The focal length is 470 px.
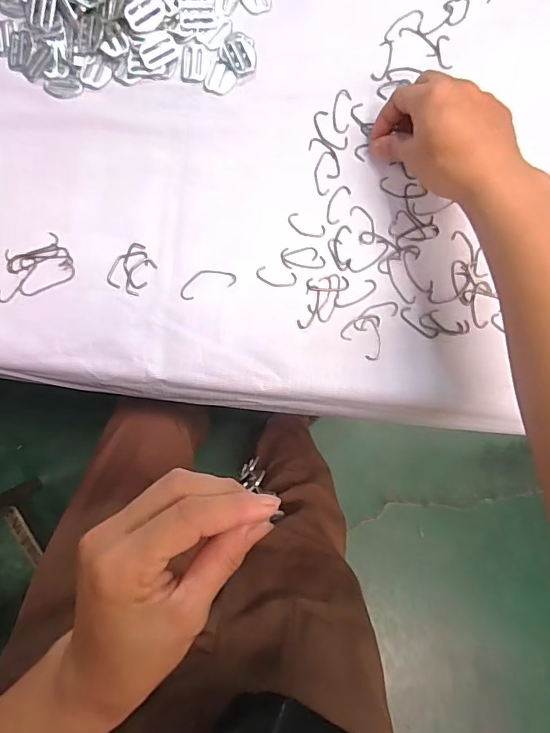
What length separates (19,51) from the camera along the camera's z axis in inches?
14.08

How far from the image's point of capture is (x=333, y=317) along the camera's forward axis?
37.5cm

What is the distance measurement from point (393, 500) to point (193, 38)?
3.495 feet

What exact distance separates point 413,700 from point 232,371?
1150 millimetres

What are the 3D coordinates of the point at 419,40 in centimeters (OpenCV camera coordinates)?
(12.2, -27.9, 39.1)

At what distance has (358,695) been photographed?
45.8 centimetres

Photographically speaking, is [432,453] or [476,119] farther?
[432,453]

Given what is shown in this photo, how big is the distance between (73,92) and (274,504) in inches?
14.54

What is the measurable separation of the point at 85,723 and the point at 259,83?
0.439 m

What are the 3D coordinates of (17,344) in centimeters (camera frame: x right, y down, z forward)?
(-20.4, -1.8, 35.3)

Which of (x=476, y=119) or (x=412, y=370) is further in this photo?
(x=412, y=370)

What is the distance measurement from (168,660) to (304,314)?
243 millimetres

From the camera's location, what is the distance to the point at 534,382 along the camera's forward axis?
0.272 meters

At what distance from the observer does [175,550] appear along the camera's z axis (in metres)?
0.208

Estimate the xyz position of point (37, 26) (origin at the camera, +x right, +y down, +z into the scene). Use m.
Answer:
(-0.198, -0.284, 0.355)

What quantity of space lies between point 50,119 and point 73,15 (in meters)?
0.087

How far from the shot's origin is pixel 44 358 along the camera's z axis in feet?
1.157

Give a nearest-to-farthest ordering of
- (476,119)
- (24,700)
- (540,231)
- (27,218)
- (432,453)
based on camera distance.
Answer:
(24,700), (540,231), (476,119), (27,218), (432,453)

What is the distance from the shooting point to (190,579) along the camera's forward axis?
0.735ft

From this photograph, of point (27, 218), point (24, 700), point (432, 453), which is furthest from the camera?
point (432, 453)

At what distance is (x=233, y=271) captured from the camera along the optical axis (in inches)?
14.51

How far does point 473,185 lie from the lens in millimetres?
289

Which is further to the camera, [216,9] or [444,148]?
[216,9]
